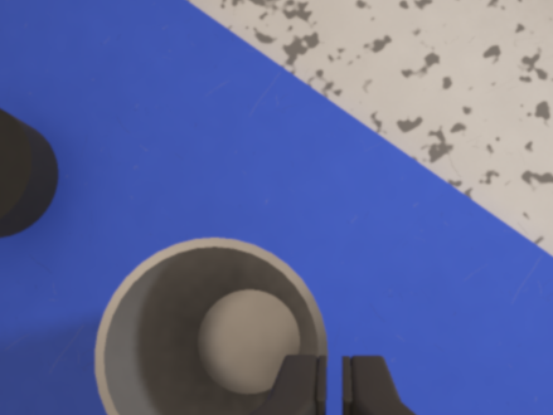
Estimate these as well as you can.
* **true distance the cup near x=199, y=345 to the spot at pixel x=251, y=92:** 12.4 centimeters
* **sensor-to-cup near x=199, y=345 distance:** 29.2 centimeters
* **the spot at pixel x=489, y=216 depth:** 29.2 centimeters
